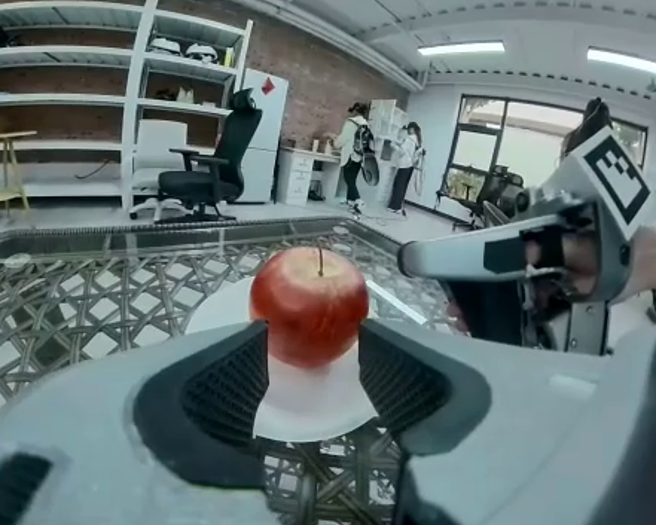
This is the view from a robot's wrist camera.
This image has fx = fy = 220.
What distance separates the spot at (441, 232) from the glossy round red apple at (310, 302)? Answer in meters. Round it.
3.6 m

camera to the spot at (484, 30) distance pls
Answer in meters. Round it.
1.6 m

What is the distance between the camera and the spot at (322, 24)? Answer in meters. Round it.
1.9 m

